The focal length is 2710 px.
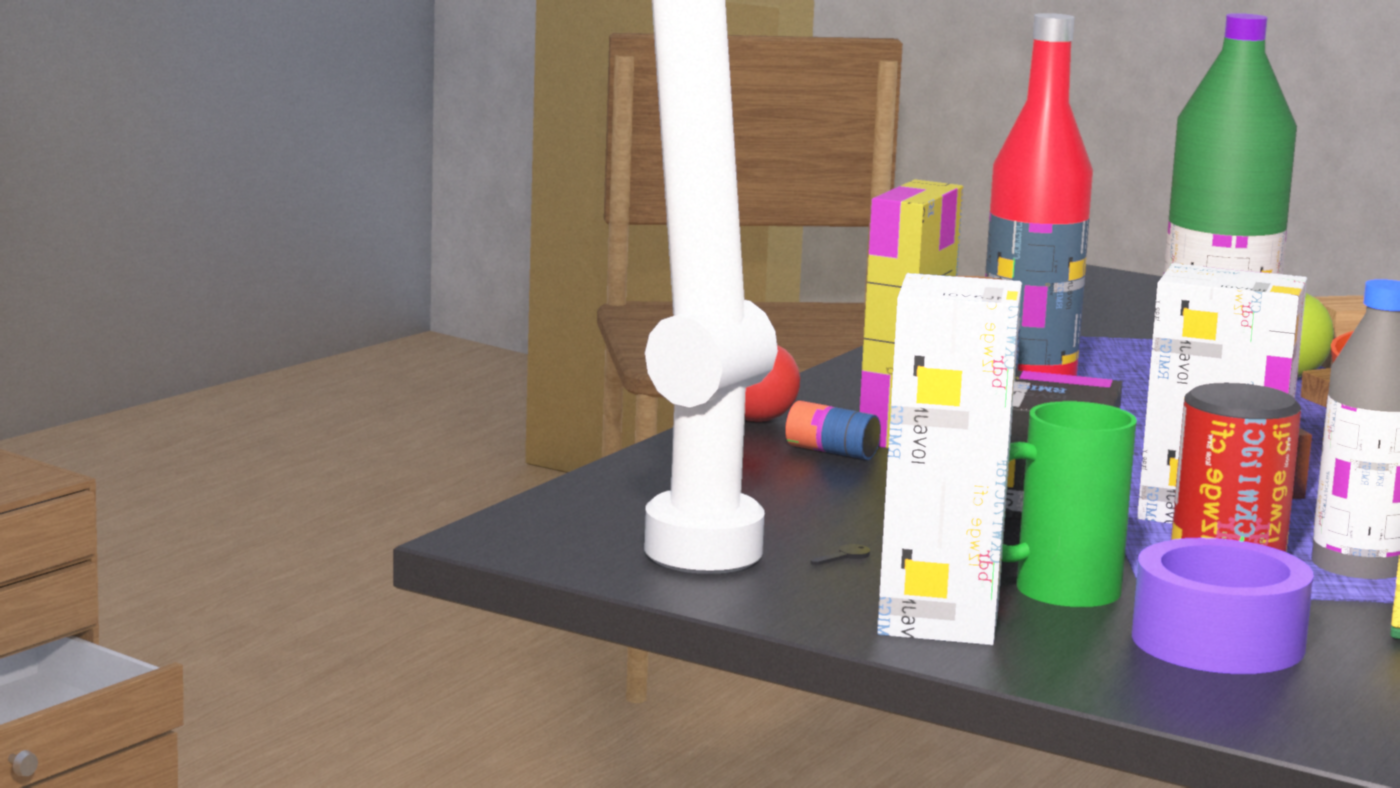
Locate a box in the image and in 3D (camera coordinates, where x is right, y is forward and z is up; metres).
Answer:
[948, 457], at (0.144, 1.573, -0.037)

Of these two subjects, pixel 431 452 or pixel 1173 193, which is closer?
pixel 1173 193

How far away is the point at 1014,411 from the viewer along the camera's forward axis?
181.1 centimetres

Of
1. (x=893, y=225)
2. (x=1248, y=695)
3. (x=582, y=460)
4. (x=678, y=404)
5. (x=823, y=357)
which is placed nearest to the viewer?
(x=1248, y=695)

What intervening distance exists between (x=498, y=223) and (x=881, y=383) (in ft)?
11.443

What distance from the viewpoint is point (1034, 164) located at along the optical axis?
2.031m

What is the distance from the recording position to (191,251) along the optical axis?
4996 millimetres

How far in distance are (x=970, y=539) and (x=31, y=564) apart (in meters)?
1.723

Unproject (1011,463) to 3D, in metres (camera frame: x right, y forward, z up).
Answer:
(0.209, 1.820, -0.047)

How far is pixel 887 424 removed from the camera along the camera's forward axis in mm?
1978

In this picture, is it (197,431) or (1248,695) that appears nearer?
(1248,695)

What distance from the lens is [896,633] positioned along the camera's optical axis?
5.270 ft

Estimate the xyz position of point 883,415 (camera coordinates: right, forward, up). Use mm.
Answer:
(134, 1978, -16)

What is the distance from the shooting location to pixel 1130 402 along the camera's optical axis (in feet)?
6.977

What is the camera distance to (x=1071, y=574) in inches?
65.56

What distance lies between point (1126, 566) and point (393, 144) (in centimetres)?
378.3

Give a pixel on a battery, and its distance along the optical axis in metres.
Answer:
(833,430), 1.946 metres

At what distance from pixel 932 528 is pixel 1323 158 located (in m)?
2.895

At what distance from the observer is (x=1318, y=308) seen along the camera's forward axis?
7.183 ft
